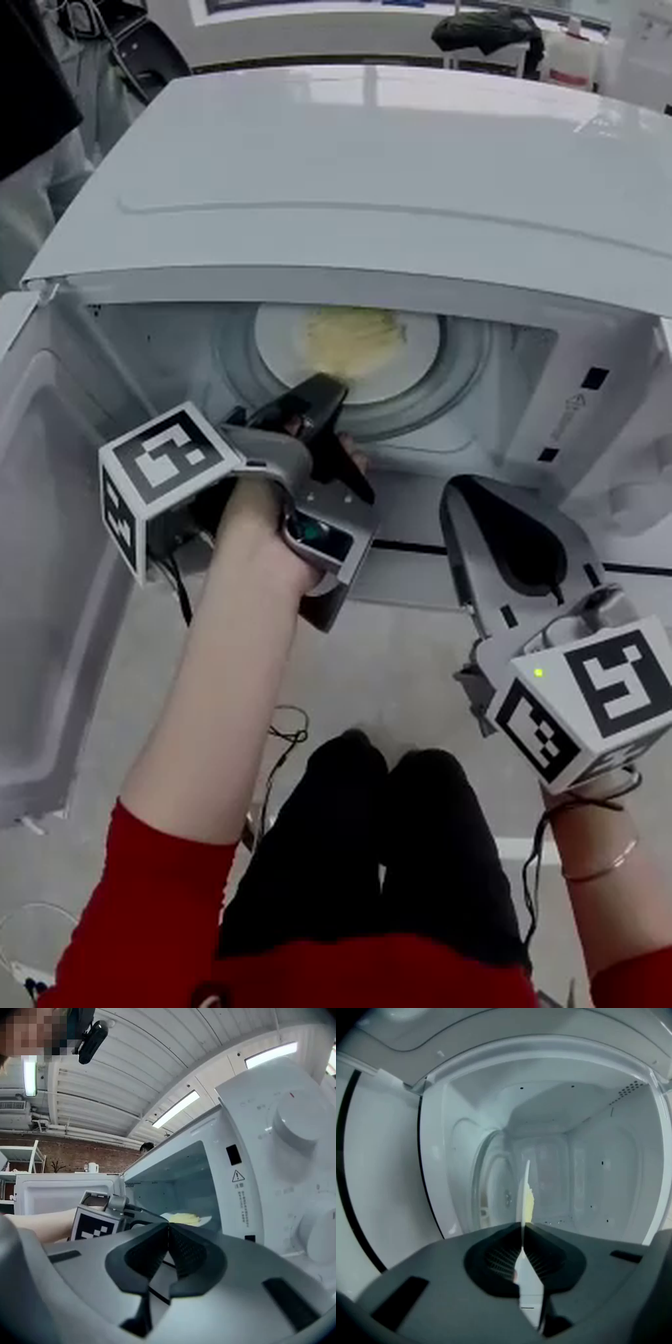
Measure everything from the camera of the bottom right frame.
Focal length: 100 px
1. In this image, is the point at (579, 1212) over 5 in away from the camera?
Yes
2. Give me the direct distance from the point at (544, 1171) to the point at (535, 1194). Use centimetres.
Around 7.7 cm.
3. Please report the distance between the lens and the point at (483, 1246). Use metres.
0.067 m, roughly.
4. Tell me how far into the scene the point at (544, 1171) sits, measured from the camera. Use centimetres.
The point at (544, 1171) sits about 26.3 cm away.
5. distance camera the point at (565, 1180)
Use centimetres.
It's about 25.8 cm away.
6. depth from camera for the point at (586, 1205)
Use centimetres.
Close to 18.8 cm.
